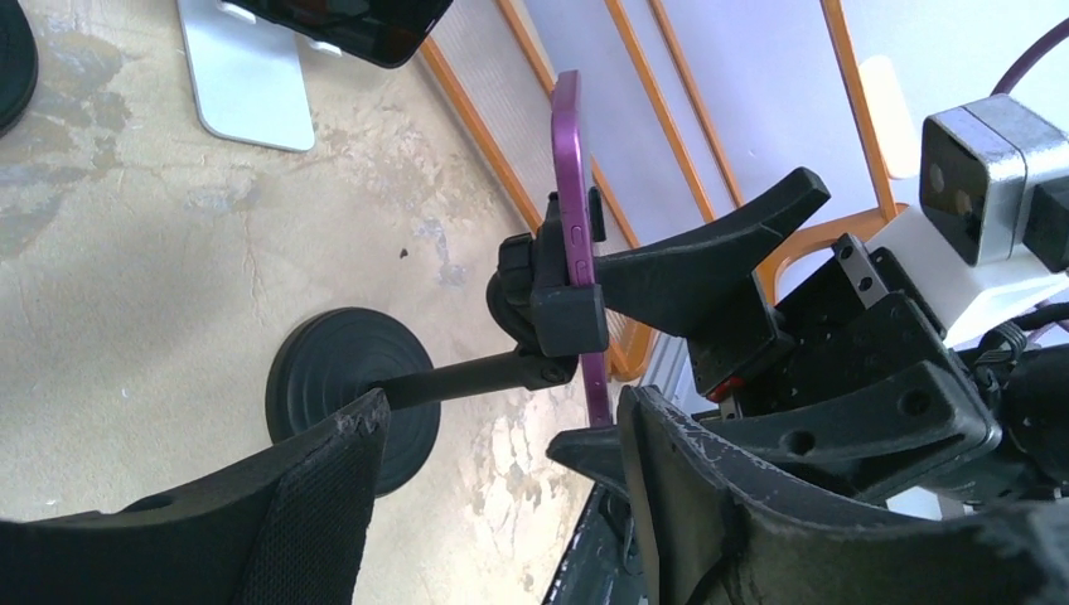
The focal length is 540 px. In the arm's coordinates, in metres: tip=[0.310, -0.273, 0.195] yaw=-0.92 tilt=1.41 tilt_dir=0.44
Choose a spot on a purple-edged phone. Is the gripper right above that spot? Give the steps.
Purple-edged phone: pixel (569, 167)
Going straight down, the gripper lands at: (210, 474)
Offset right in the picture ≈ -0.015 m (as if seen from straight overhead; perspective puts the point's pixel right of the landing spot)
Offset up in the picture ≈ 0.054 m
Picture right, in the arm's axes = (cos(yaw), sin(yaw)) = (cos(-0.92), sin(-0.92)) = (0.606, -0.796)
Picture up, in the arm's axes = (-sin(yaw), cos(yaw)) = (0.796, 0.606)
Move = offset right · picture right + offset up · picture up = -0.015 · (0.606, -0.796) + 0.054 · (0.796, 0.606) = (0.034, 0.045) m
Target = tip + move = (0.310, -0.273) + (0.034, 0.045) = (0.344, -0.228) m
Distance to move = √(0.034² + 0.045²) = 0.056 m
Lined up (within 0.02 m)? 0.056 ≥ 0.02, so no
